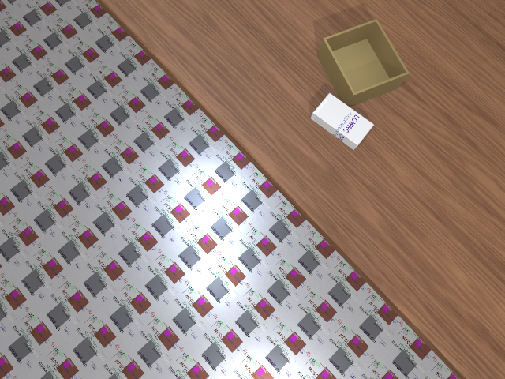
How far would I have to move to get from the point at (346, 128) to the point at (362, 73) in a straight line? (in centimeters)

~9.8 cm

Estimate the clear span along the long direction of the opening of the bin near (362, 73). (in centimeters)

~8.3 cm

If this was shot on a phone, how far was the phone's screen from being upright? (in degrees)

~76°

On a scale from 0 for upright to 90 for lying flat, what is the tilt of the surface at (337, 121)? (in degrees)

~90°

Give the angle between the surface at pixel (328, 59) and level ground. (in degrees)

~90°

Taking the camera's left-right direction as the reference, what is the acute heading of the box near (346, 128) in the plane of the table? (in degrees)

~39°

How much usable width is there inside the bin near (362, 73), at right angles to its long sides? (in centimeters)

~7.5 cm

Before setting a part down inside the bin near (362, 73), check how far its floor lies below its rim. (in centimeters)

~3.4 cm

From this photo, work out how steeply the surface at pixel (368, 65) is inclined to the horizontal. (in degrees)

~0°

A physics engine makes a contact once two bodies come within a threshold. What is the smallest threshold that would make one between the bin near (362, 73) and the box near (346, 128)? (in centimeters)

~0.4 cm

